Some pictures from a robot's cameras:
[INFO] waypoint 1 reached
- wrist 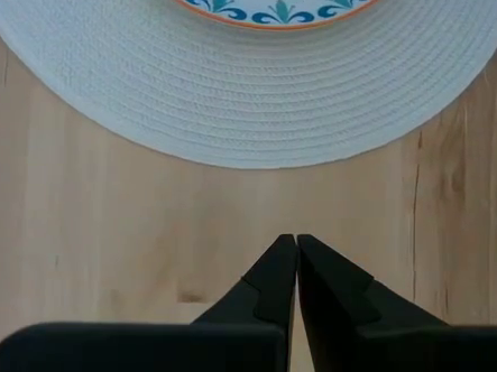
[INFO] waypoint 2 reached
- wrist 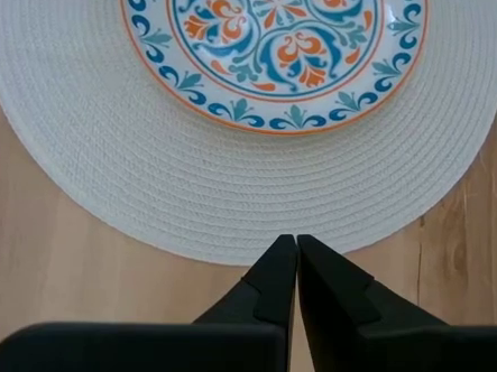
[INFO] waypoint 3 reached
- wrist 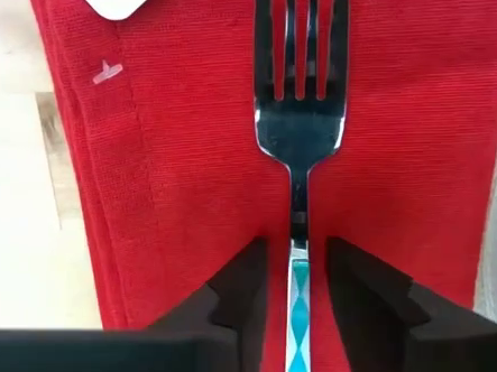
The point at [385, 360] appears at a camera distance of 6.4 centimetres.
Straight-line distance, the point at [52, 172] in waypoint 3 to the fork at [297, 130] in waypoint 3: 7.5 centimetres.
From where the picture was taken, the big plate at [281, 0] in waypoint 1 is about 21.3 centimetres away.
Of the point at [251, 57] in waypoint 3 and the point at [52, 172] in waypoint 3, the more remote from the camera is the point at [52, 172] in waypoint 3.
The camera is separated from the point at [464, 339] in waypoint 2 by 3.3 centimetres.
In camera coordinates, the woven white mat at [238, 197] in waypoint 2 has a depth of 22.8 centimetres.
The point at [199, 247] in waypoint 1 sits 20.9 centimetres from the camera.
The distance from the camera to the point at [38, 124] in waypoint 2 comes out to 23.1 centimetres.
